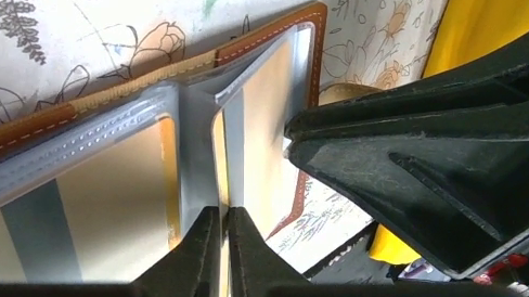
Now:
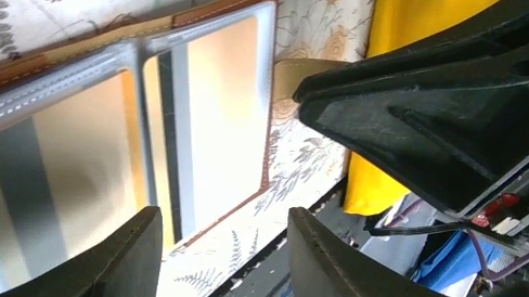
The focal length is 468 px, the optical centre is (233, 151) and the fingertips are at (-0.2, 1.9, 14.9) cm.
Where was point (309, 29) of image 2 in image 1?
[363, 61]
